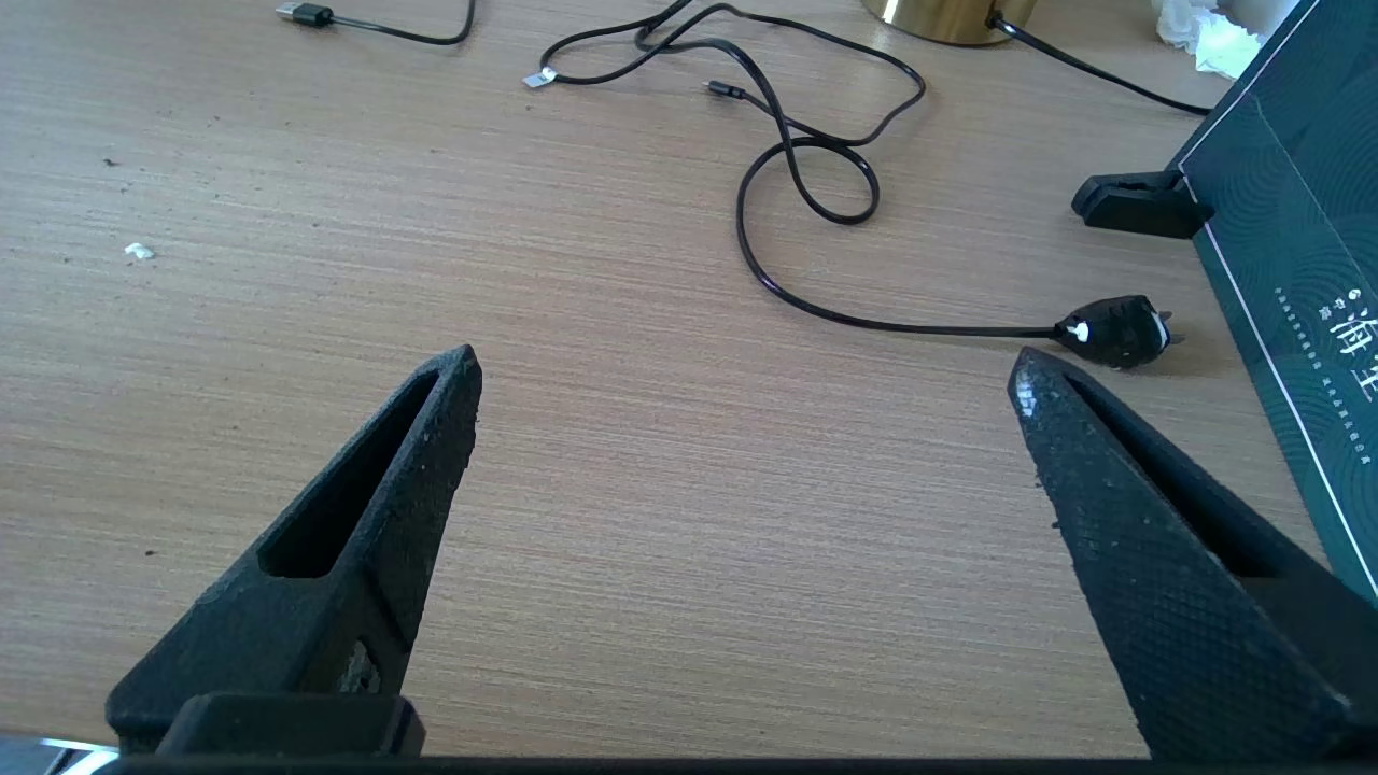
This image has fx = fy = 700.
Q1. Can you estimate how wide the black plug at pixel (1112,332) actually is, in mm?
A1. About 30 mm.

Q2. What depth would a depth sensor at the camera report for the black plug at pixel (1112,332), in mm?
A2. About 291 mm.

